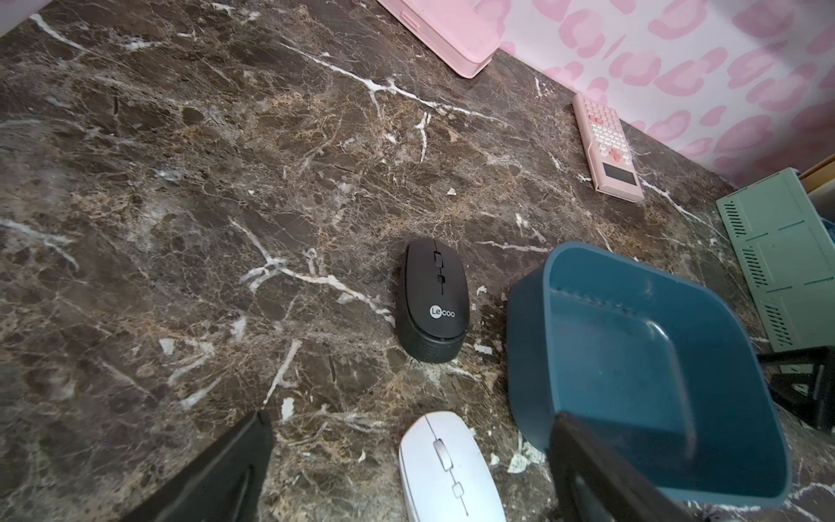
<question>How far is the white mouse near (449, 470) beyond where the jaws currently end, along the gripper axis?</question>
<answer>roughly 4.7cm</answer>
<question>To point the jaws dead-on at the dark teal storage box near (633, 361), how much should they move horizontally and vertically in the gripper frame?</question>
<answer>23.2cm right, 13.5cm down</answer>
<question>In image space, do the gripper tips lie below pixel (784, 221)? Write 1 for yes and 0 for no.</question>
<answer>1</answer>
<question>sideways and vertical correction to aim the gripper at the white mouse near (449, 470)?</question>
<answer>2.6cm right, 10.7cm down</answer>
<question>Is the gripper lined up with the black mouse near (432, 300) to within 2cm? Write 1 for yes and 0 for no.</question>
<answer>0</answer>
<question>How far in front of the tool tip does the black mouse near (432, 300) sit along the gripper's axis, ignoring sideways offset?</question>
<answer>roughly 12.1cm</answer>
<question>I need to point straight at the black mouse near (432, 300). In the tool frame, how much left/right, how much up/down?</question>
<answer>1.8cm right, 3.7cm down</answer>
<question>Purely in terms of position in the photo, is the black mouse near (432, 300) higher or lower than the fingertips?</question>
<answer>higher</answer>
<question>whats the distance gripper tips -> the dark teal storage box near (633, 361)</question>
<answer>roughly 31.3cm</answer>
